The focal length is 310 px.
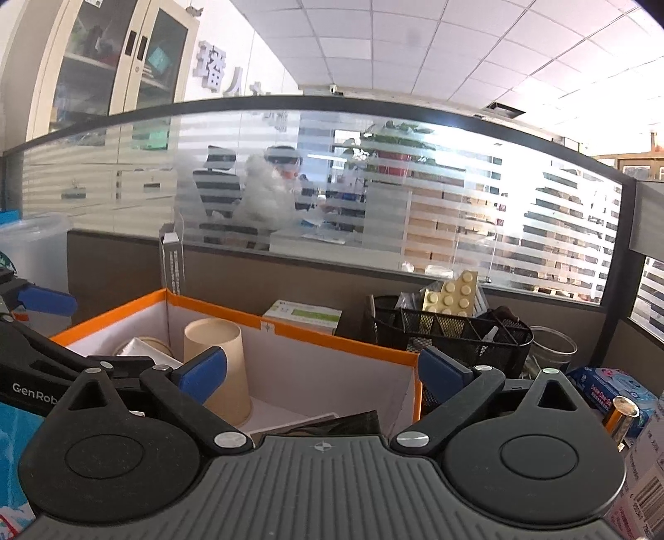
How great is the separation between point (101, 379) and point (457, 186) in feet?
1.281

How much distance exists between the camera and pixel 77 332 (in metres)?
0.212

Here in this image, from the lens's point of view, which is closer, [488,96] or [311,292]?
[311,292]

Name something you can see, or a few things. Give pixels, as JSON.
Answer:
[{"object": "blue packet", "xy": [614, 389]}]

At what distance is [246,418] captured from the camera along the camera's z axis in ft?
0.919

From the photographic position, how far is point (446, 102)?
154.74 inches

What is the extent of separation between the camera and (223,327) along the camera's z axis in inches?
10.97

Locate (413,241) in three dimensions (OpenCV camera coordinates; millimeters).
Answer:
(117, -43, 376)

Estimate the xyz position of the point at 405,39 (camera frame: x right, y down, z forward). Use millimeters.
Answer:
(850, -2344, 2335)

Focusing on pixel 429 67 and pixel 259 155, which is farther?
pixel 429 67

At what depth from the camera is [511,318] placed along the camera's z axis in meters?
0.334

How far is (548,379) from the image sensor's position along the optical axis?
7.1 centimetres

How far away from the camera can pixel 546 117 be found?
3182 mm

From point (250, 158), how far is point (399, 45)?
317.9 cm

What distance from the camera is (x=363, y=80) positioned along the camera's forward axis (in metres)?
3.711

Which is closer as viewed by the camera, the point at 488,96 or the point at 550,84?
the point at 550,84

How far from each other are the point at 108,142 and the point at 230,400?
0.480m

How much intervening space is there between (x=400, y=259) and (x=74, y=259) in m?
0.611
